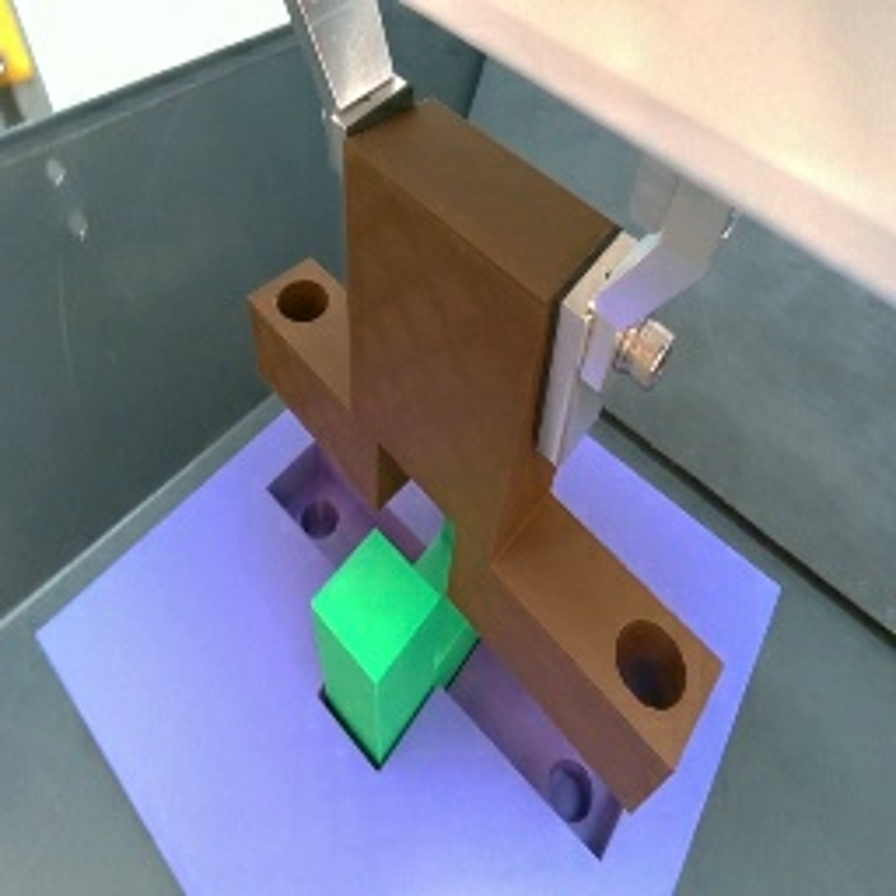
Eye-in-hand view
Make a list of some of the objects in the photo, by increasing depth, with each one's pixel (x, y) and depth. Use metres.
- green plastic block: [376, 617], 0.173 m
- purple square board: [190, 663], 0.216 m
- green plastic block: [453, 635], 0.220 m

